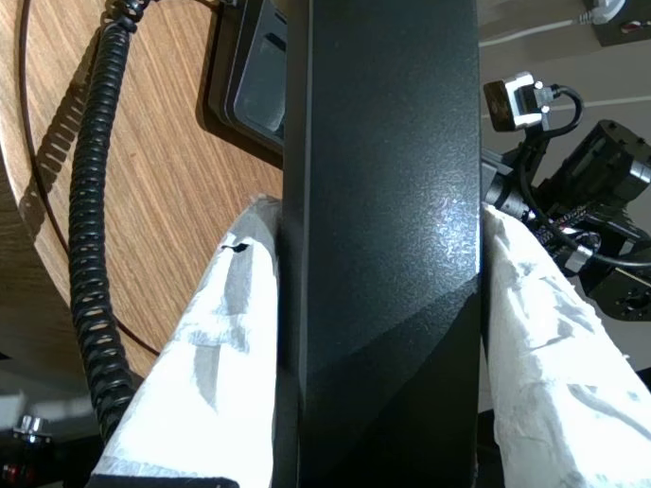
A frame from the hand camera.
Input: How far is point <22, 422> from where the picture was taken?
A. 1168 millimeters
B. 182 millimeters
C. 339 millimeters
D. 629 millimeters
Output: D.
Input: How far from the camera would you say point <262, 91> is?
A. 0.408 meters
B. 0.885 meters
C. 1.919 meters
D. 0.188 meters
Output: A.
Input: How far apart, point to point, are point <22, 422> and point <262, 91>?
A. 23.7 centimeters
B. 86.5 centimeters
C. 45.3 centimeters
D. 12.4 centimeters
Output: C.
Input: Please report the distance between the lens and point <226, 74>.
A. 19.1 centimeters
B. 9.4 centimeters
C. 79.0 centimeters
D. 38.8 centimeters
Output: D.
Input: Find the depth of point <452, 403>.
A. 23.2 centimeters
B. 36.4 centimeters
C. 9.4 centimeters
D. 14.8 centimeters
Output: C.
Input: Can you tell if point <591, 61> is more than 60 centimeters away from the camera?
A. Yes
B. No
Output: A.
